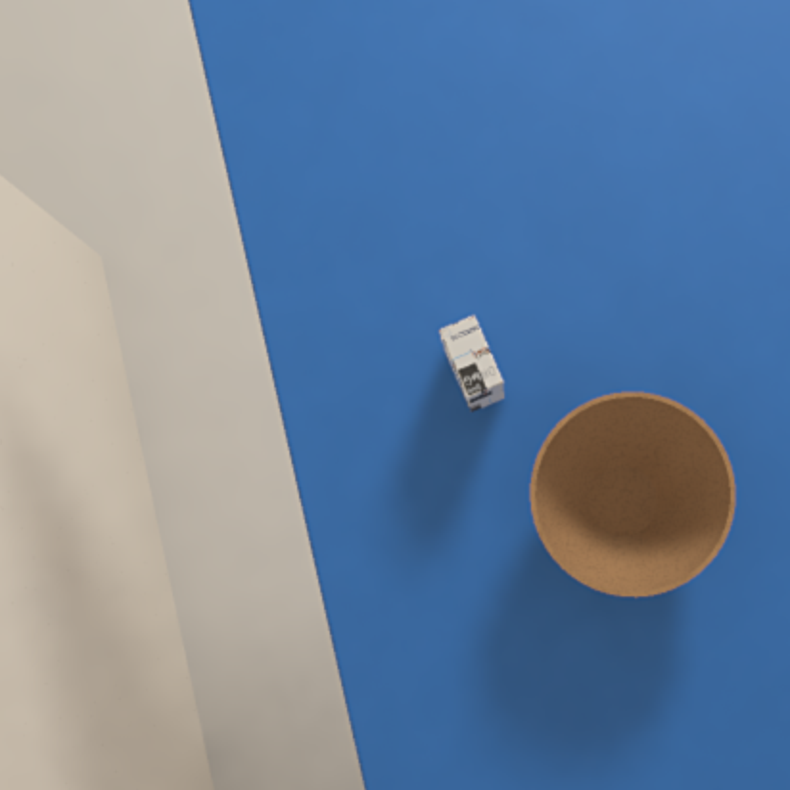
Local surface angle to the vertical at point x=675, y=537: 37°
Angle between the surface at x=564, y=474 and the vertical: 36°
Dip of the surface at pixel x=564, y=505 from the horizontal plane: 52°
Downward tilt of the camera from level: 80°
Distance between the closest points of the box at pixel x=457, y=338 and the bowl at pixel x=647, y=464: 4.3 cm
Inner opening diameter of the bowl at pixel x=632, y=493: 12.3 cm
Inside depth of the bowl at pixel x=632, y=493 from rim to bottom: 6.7 cm
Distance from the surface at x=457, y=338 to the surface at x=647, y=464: 15.9 cm
